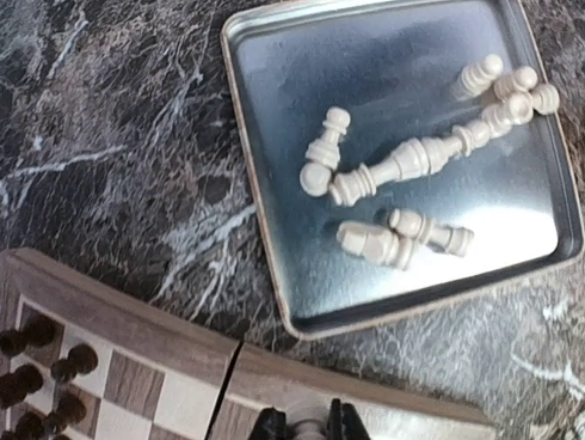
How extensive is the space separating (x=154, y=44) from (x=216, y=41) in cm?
3.6

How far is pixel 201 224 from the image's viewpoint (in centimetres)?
20.7

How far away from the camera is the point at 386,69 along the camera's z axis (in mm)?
201

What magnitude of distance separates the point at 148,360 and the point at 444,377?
154mm

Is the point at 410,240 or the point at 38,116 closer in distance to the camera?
the point at 410,240

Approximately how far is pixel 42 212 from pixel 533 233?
280 millimetres

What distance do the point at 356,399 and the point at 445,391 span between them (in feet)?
0.20

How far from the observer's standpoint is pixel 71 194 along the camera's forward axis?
21.1 centimetres

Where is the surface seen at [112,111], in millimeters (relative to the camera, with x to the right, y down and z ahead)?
(-101, -60, 209)

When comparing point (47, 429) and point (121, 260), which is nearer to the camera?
point (47, 429)

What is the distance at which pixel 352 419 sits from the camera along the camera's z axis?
83 millimetres

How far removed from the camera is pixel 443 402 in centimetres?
19.7

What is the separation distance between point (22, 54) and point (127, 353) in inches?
7.79

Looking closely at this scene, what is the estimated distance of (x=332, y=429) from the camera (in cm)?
8.0

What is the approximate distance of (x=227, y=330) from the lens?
20.7 centimetres

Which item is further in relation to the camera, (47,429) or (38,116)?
(38,116)

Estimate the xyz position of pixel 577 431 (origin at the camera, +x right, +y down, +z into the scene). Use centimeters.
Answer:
(18.4, 14.0, 19.8)

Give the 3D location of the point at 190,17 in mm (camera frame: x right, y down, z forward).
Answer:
(-58, -113, 206)

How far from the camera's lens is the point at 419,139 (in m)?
0.20

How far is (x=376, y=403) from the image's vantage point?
0.18 metres

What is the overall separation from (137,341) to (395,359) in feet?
0.43
